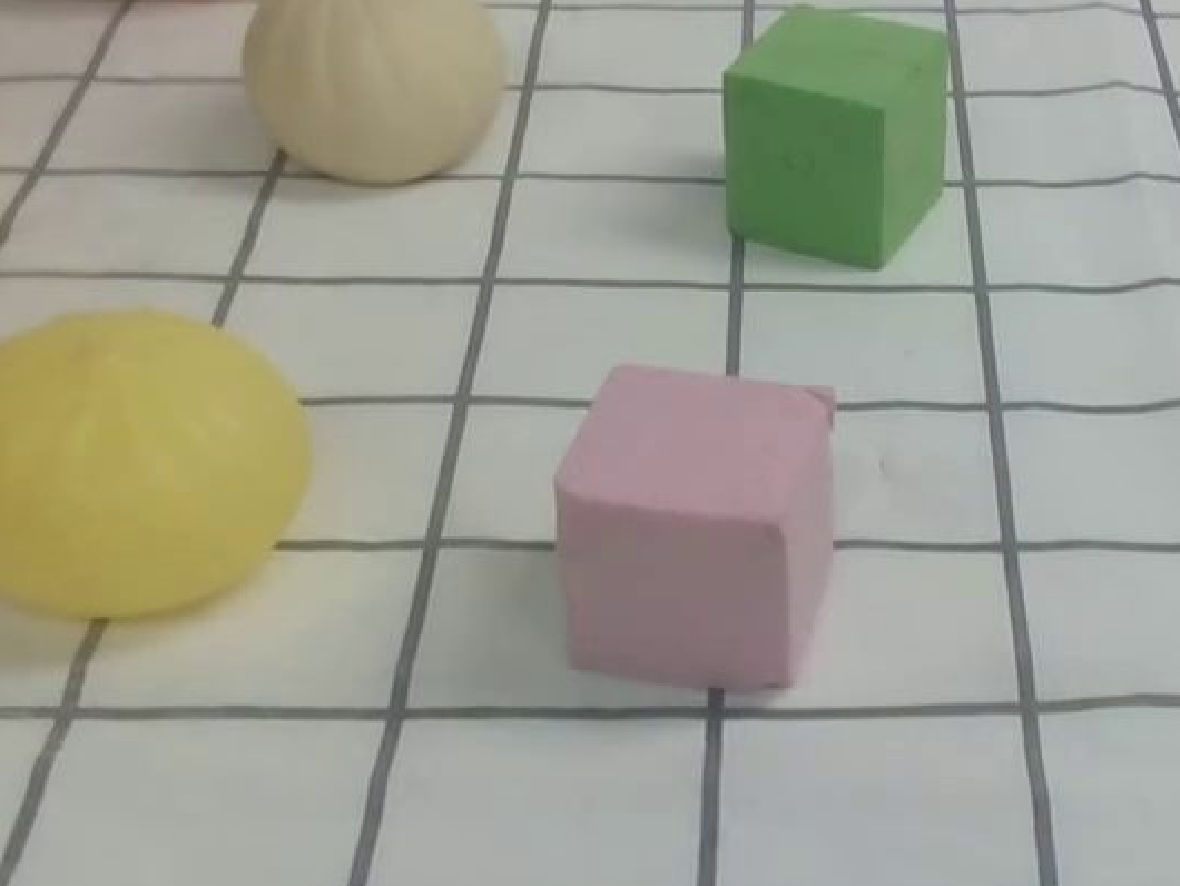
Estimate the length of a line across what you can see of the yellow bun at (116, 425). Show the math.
True size ≈ 4.6 cm
Edge pixels: (111, 311), (125, 616)
Size in pixels = √((125 − 111)² + (616 − 311)²) = 305 px
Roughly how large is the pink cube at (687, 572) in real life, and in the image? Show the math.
True size ≈ 4.6 cm
Edge pixels: (675, 683), (709, 378)
Size in pixels = √((709 − 675)² + (683 − 378)²) = 307 px
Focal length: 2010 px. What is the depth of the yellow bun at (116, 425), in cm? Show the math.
Distance from the camera = focal length × true size ÷ size in pixels = 2010 × 4.6 ÷ 305 = 30.3 cm
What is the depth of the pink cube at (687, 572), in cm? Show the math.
Distance from the camera = focal length × true size ÷ size in pixels = 2010 × 4.6 ÷ 307 = 30.1 cm
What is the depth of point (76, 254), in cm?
39.1
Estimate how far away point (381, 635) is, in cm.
31.5
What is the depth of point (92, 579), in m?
0.300
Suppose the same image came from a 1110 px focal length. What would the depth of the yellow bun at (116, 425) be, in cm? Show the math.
Distance from the camera = focal length × true size ÷ size in pixels = 1110 × 4.6 ÷ 305 = 16.7 cm
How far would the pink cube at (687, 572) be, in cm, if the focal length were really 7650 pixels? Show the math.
Distance from the camera = focal length × true size ÷ size in pixels = 7650 × 4.6 ÷ 307 = 114.6 cm
